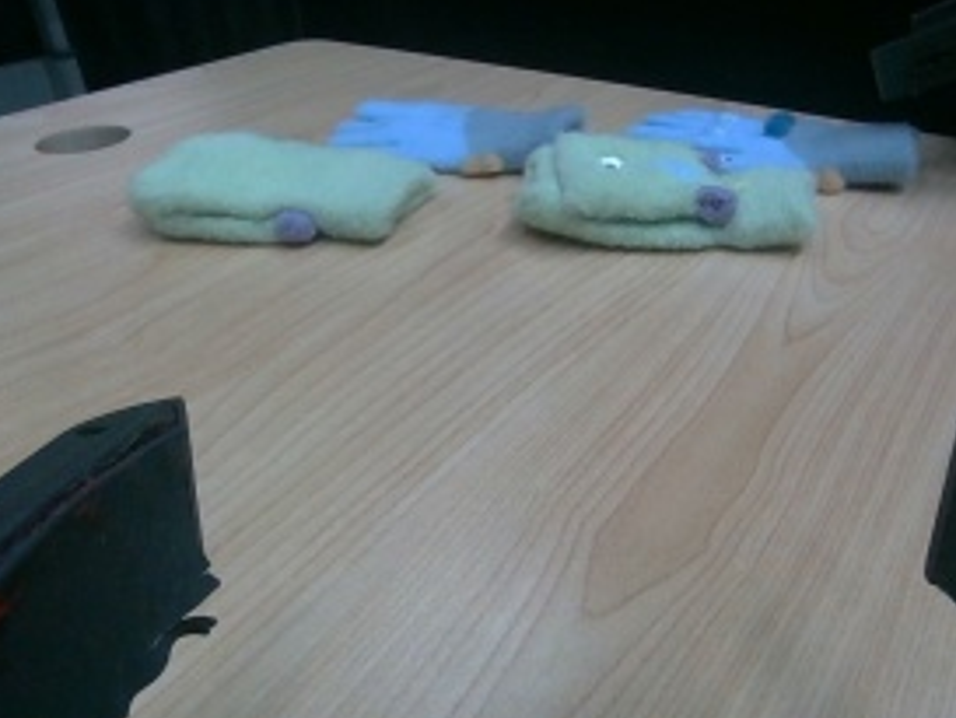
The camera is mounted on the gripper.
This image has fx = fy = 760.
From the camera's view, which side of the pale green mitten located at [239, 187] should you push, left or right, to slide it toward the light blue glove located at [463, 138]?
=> left
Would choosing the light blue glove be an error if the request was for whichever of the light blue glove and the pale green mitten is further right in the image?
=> no
